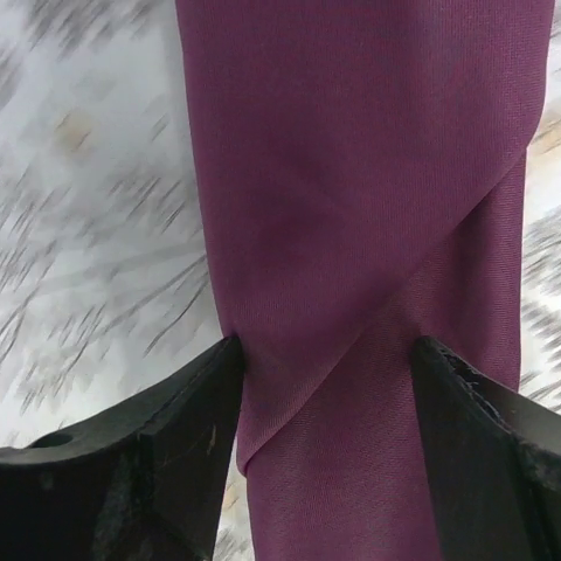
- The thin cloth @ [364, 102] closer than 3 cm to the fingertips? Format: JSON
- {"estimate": false}
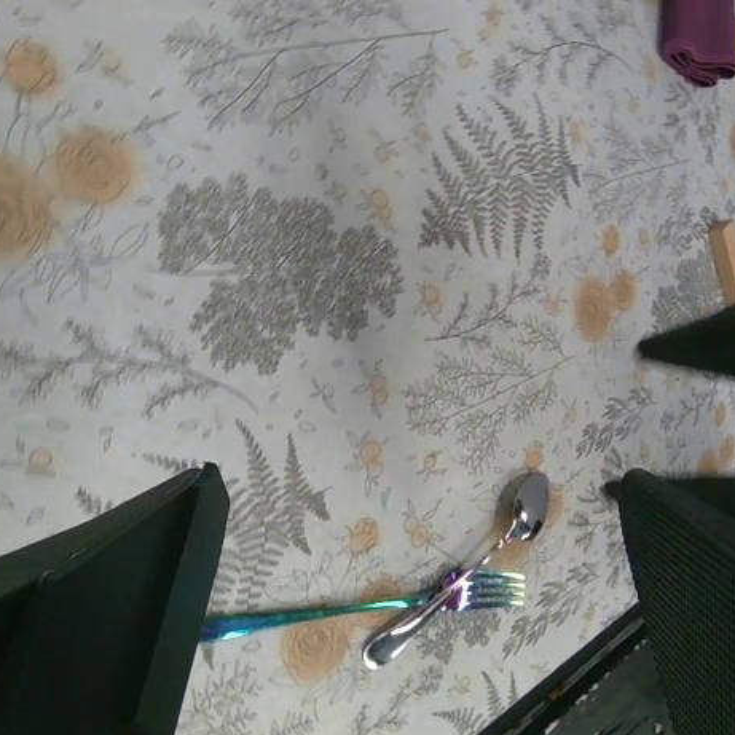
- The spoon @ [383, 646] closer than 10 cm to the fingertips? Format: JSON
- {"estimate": false}
